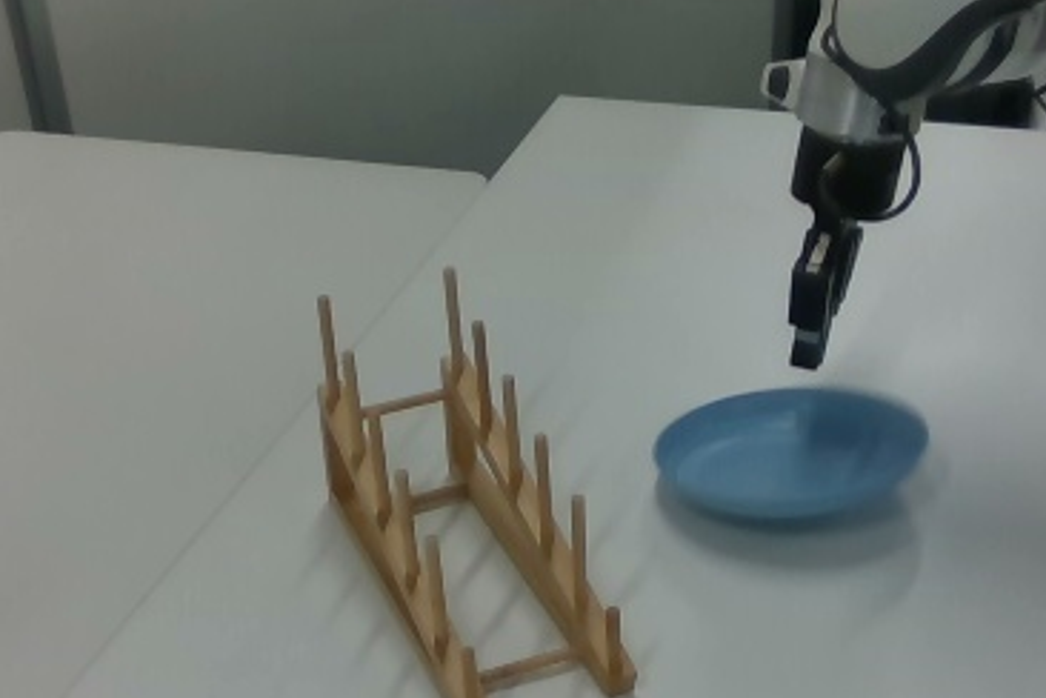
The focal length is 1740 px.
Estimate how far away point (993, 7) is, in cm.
102.6
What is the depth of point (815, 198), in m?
1.248
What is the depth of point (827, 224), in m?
1.251
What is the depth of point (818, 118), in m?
1.221
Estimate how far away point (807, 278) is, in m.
1.248
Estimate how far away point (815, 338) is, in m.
1.307
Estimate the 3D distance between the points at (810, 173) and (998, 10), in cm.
23.5
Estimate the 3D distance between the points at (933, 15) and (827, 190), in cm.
20.6
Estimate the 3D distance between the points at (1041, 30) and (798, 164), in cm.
20.0
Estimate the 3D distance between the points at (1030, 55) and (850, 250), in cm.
19.6
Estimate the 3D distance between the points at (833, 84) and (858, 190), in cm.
7.7
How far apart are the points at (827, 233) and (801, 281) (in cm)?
4.0
